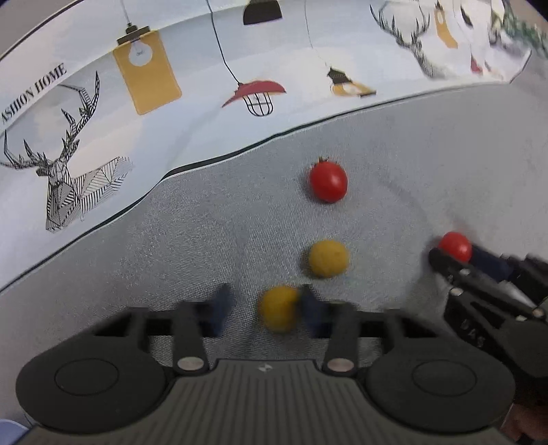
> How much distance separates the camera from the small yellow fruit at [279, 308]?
0.143 m.
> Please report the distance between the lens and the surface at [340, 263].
0.160 m.
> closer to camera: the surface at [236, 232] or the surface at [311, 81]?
The surface at [236, 232].
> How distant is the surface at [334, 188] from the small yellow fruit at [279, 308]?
0.098 m.
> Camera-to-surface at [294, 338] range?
0.147 m.
